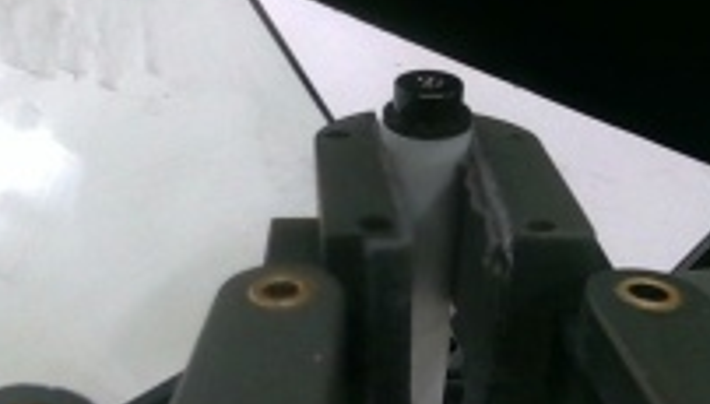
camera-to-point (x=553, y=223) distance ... 8.9 cm
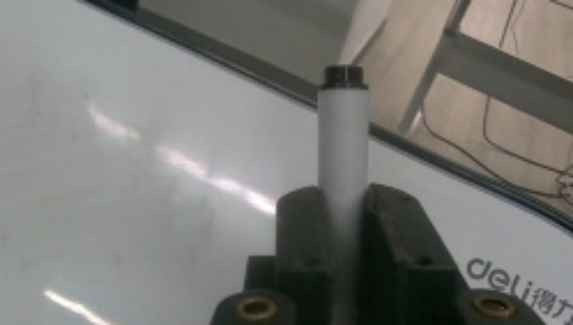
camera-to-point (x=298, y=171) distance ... 13.9 cm
